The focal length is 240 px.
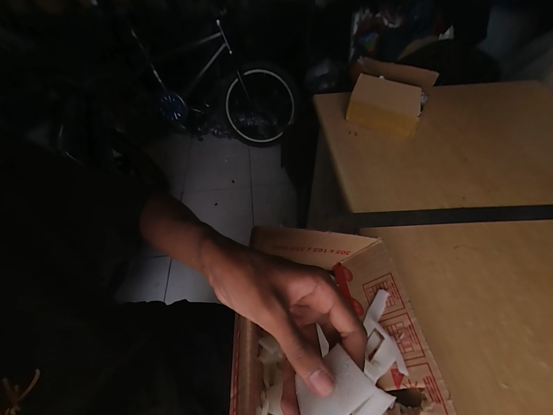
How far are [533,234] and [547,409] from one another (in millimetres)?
225

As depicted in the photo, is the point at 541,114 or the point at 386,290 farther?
the point at 541,114

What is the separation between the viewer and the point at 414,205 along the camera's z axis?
39.6 centimetres

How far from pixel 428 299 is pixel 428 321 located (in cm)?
2.7

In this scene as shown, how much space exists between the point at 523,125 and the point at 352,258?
1.734 feet

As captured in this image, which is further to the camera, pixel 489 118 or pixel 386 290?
pixel 489 118

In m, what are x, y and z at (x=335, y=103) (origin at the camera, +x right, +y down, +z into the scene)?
(0.148, -0.263, 0.612)

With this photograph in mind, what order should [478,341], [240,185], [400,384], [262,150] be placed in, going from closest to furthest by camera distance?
1. [400,384]
2. [478,341]
3. [240,185]
4. [262,150]

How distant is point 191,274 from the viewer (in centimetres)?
101.7

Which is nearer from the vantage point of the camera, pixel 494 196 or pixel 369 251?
pixel 369 251

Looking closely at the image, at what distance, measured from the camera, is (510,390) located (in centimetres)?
25.1

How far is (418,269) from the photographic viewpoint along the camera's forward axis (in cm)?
32.9

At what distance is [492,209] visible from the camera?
38.7 centimetres

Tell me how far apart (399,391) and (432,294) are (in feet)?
0.414

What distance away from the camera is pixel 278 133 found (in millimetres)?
1517

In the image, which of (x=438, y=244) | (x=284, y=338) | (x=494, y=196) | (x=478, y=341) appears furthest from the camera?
(x=494, y=196)

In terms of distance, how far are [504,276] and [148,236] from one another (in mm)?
469

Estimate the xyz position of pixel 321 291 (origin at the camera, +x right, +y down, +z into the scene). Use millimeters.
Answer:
(33, 61, 178)

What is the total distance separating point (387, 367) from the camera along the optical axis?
250 mm

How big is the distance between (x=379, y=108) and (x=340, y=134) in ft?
0.284

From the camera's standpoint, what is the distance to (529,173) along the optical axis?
17.53 inches

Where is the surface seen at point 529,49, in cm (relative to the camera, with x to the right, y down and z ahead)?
(68.8, -43.1, 66.2)

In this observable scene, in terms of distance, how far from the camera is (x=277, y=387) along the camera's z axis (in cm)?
21.9
